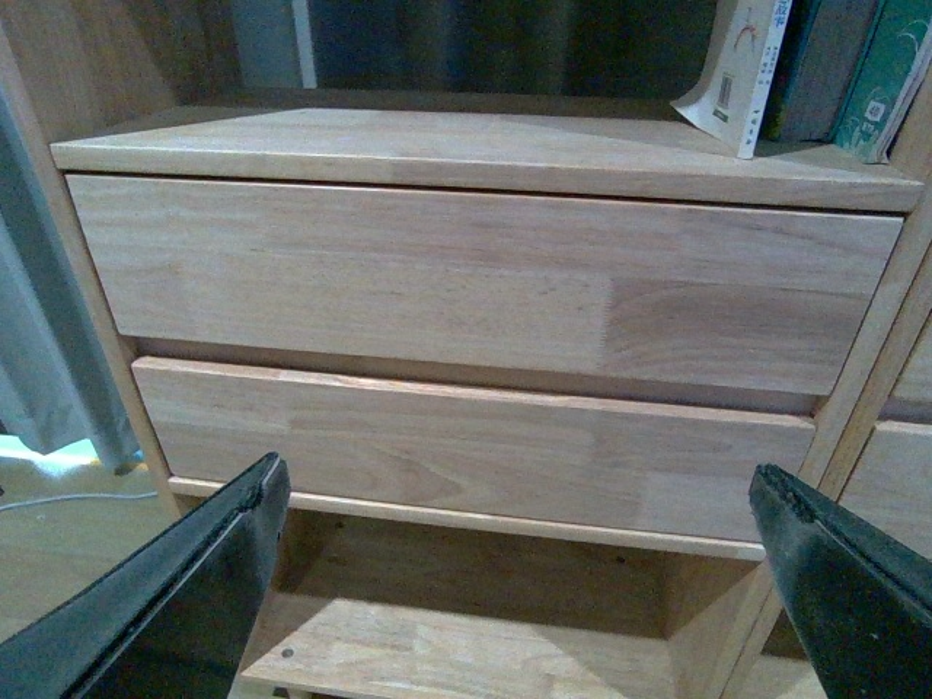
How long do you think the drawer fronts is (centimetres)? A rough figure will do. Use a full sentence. The overall length of the drawer fronts works out to 55cm.
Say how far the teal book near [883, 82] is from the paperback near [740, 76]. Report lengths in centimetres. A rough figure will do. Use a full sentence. The vector from the teal book to the paperback has a length of 8cm.
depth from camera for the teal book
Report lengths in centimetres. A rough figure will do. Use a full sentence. In camera coordinates, the teal book has a depth of 36cm.
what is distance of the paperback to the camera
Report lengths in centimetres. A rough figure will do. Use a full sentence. The z-distance from the camera to the paperback is 38cm.
